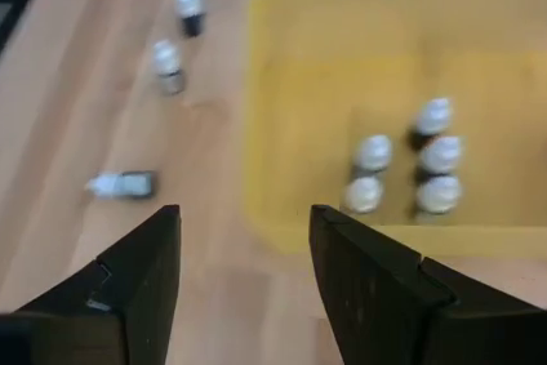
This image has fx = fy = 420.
From the camera's view, would pushing the small dark bottle seen at (431, 124) on its right side make it slide toward the small white-capped dropper bottle seen at (165, 53)? yes
If someone viewed this photo upside down, would the small white-capped dropper bottle seen at (165, 53) look lower than the small dark bottle seen at (431, 124) to them? yes
If the small dark bottle seen at (431, 124) were slid straight toward the small white-capped dropper bottle seen at (165, 53), would it move left or right across the image? left
